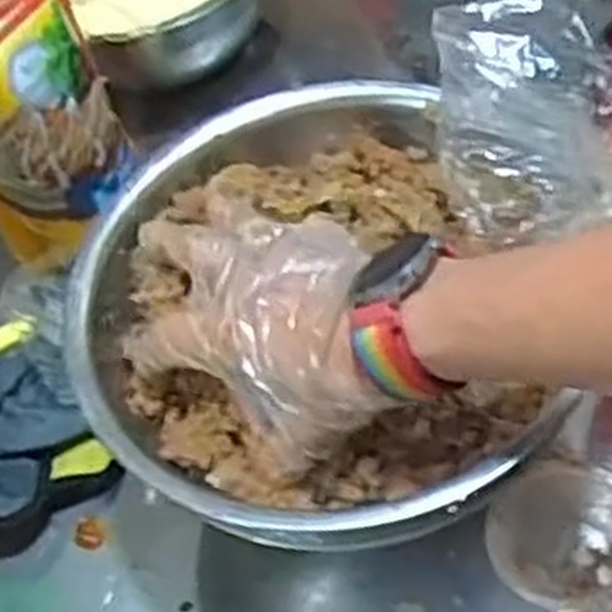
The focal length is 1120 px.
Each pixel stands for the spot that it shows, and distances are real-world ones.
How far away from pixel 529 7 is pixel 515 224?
0.285 ft

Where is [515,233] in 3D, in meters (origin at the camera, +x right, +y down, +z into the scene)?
(0.086, -0.030, 0.454)

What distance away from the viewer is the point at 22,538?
0.629 meters

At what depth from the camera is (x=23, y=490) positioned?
62.6 centimetres

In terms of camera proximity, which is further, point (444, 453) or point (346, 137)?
point (346, 137)

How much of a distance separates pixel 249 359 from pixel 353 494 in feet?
0.276

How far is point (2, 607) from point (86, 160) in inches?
9.76

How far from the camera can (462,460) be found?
477 mm

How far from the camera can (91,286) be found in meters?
0.528

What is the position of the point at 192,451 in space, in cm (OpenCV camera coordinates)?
(-4.9, 6.4, 50.1)

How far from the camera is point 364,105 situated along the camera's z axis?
0.579 meters

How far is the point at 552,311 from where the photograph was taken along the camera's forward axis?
1.209ft

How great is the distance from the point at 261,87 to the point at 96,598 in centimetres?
42.0

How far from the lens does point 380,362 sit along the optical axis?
0.426m

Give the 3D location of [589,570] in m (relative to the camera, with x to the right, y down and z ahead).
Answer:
(0.144, 0.135, 0.557)

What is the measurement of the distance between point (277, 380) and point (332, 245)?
7.9 centimetres

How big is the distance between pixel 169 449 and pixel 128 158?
0.265 meters

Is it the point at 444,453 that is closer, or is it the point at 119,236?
the point at 444,453

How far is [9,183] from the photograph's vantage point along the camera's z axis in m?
0.647

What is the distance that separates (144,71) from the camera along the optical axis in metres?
0.771
